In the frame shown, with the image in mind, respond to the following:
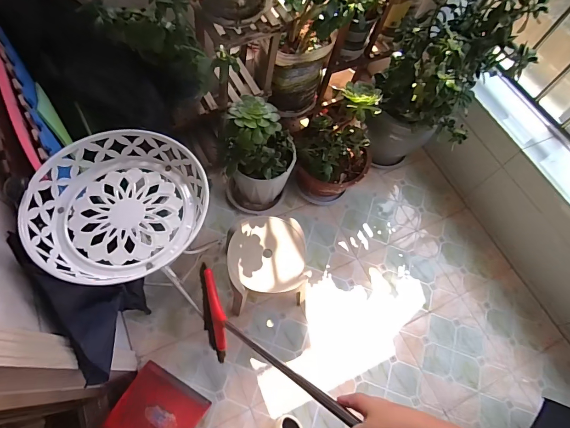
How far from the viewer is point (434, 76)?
1.015 metres

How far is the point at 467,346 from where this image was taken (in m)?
1.301

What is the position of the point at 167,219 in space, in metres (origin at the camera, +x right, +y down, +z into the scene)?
(-0.231, 0.010, 0.670)

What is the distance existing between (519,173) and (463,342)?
0.650m

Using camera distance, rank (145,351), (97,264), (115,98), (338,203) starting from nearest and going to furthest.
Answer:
(97,264)
(115,98)
(145,351)
(338,203)

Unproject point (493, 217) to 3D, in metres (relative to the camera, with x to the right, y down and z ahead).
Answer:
(0.861, 0.012, 1.448)

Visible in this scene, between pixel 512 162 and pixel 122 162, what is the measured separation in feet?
4.203

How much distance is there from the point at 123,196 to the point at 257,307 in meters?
0.748

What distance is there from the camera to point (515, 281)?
1.408 m

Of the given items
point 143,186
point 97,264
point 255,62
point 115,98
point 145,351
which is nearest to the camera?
point 97,264

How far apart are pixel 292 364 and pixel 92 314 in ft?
2.338

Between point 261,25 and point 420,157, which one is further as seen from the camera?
point 420,157

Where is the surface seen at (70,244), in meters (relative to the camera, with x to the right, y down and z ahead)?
(-0.394, 0.055, 0.625)

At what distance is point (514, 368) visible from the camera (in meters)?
1.271

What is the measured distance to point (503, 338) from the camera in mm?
1309

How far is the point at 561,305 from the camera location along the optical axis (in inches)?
50.73

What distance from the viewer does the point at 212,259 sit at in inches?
53.85

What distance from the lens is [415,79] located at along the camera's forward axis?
1.158m

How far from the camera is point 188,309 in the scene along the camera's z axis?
49.63 inches

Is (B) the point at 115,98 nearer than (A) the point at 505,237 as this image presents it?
Yes

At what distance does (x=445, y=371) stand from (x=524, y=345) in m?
0.325

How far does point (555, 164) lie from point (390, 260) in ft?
2.235

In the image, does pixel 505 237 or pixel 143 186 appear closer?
pixel 143 186
